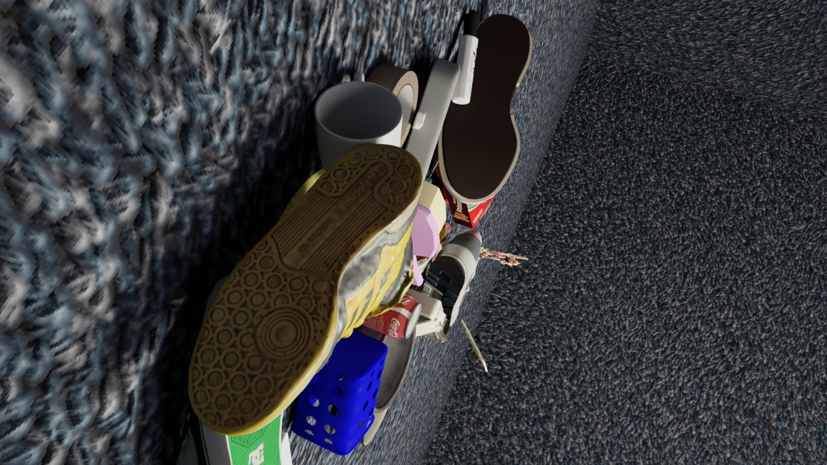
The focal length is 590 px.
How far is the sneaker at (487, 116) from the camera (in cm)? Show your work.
Edges: (496, 14), (472, 203)
Actual span parallel to the image plane ≈ 27.9 cm
Span in pixels = √((496 - 472)² + (203 - 14)²) = 191 px
Distance = focal length · actual span / span in pixels = 590 · 27.9 / 191 = 86.2 cm
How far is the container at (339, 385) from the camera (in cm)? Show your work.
Edges: (370, 337), (316, 444)
Actual span parallel to the image plane ≈ 14.3 cm
Span in pixels = √((370 - 316)² + (444 - 337)²) = 120 px
Distance = focal length · actual span / span in pixels = 590 · 14.3 / 120 = 70.3 cm
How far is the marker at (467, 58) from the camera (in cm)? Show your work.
Edges: (472, 10), (460, 104)
Actual span parallel to the image plane ≈ 12.7 cm
Span in pixels = √((472 - 460)² + (104 - 10)²) = 95 px
Distance = focal length · actual span / span in pixels = 590 · 12.7 / 95 = 78.9 cm
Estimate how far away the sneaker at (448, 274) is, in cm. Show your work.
Edges: (481, 239), (443, 331)
Actual span parallel to the image plane ≈ 17.1 cm
Span in pixels = √((481 - 443)² + (331 - 239)²) = 100 px
Distance = focal length · actual span / span in pixels = 590 · 17.1 / 100 = 100.9 cm
